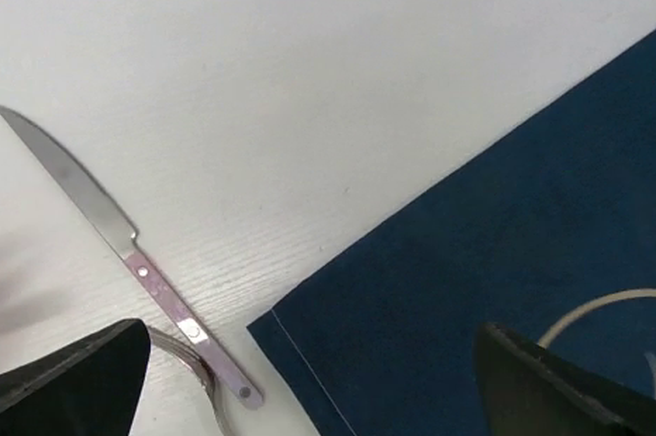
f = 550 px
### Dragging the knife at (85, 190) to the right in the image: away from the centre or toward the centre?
toward the centre

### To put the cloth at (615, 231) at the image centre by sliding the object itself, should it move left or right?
left

